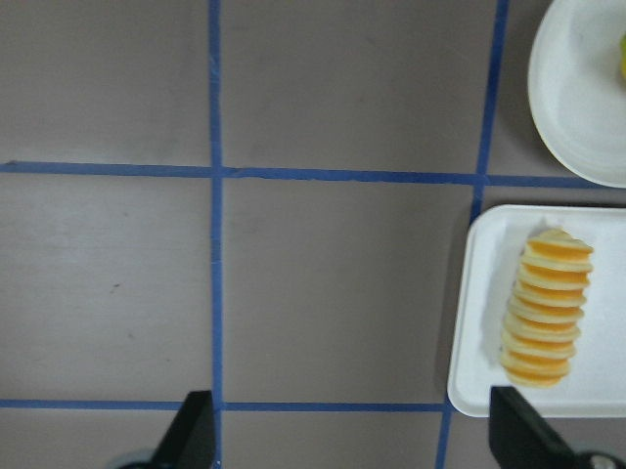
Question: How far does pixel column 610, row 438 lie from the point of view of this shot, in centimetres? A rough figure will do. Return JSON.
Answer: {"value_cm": 49}

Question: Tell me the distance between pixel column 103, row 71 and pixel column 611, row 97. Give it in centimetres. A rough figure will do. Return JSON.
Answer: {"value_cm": 44}

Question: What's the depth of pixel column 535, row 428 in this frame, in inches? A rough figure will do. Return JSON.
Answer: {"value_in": 5}

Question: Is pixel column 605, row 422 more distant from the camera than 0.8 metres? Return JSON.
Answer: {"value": false}

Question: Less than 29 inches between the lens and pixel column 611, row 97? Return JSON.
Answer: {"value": true}

